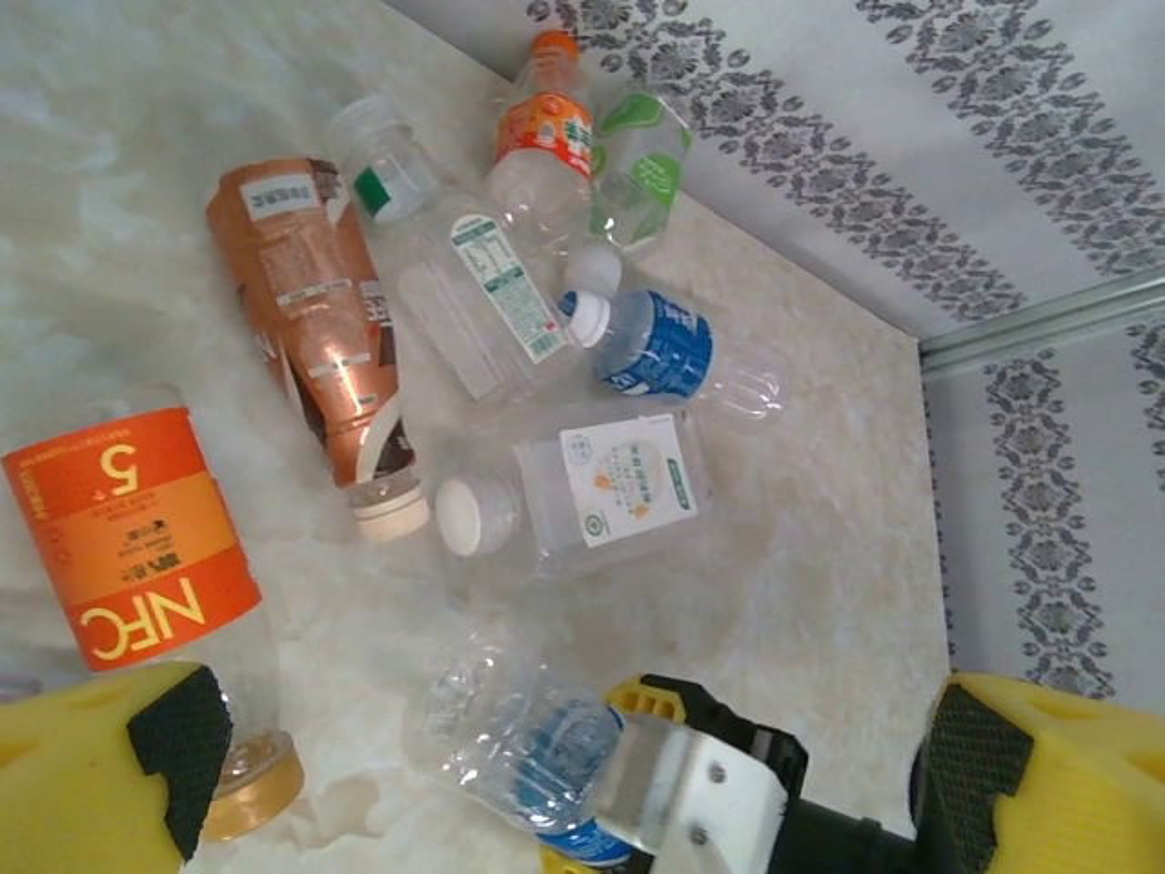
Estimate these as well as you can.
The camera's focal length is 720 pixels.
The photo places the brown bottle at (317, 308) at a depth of 28.8 cm.
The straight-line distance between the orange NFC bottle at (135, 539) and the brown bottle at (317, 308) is 11.1 cm.
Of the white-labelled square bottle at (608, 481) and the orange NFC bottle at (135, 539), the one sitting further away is the white-labelled square bottle.
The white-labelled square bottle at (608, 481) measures 8.3 cm across.
